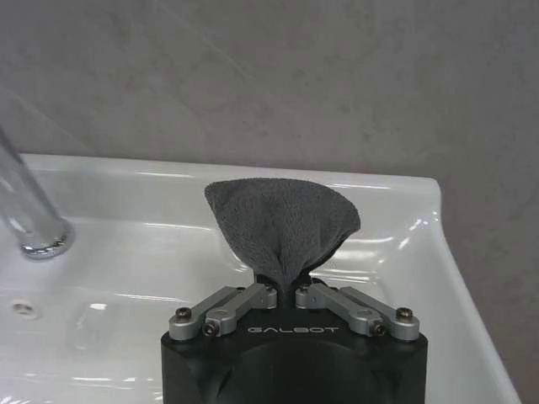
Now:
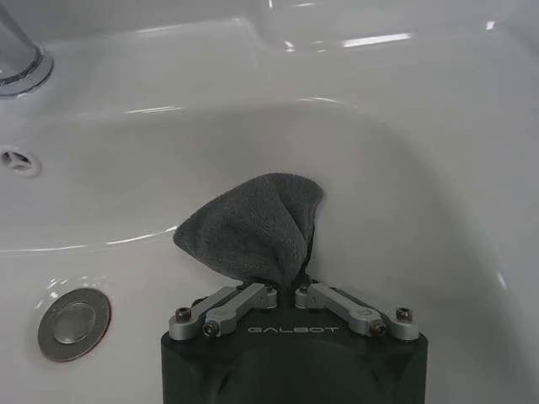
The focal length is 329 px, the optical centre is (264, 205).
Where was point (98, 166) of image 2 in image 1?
[82, 322]
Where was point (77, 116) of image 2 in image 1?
[76, 288]
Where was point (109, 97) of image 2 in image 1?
[103, 276]
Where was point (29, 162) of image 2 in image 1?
[31, 309]
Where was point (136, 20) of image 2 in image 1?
[138, 216]
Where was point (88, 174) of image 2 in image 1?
[72, 326]
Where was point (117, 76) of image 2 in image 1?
[114, 258]
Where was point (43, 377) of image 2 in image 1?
out of view
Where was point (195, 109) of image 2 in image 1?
[160, 301]
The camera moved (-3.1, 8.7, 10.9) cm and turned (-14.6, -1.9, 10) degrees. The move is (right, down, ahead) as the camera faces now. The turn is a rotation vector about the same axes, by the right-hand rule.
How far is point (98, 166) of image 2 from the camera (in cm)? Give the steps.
Same point in image 1: (82, 322)
Lens distortion: small
Without the rotation = (82, 322) rotated by (14.6, 1.9, -10) degrees = (121, 259)
Shift in y = 259 - 166 = 93 px
Pixels from centre = 259 - 205 = 54 px
Depth = (focal length * move down - pixels from centre * move ahead) / shift = (329 * 8.7 - 54 * 10.9) / 93 = (2862.3 - 588.6) / 93 = 2273.7 / 93 = 24.4 cm
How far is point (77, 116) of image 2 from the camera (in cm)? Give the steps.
Same point in image 1: (76, 288)
Lens distortion: small
Without the rotation = (76, 288) rotated by (14.6, 1.9, -10) degrees = (107, 231)
Shift in y = 231 - 116 = 115 px
Pixels from centre = 231 - 205 = 26 px
Depth = (focal length * move down - pixels from centre * move ahead) / shift = (329 * 8.7 - 26 * 10.9) / 115 = (2862.3 - 283.4) / 115 = 2578.9 / 115 = 22.4 cm
